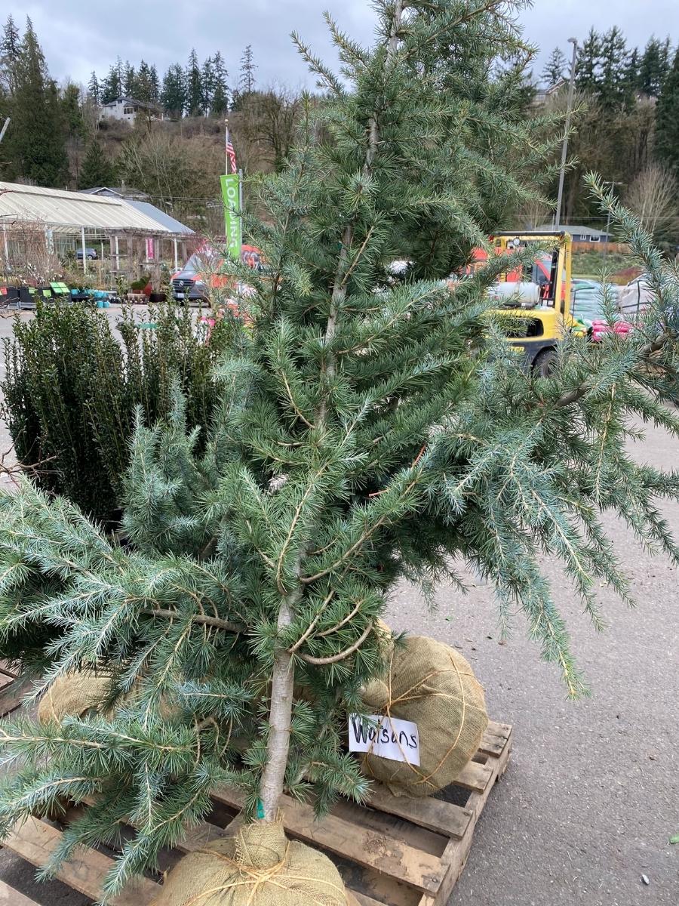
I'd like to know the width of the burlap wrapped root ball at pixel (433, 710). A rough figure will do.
Around 2 feet
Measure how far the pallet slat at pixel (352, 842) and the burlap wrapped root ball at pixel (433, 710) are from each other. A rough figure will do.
Around 2 feet
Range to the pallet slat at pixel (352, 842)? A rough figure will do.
Around 10 feet
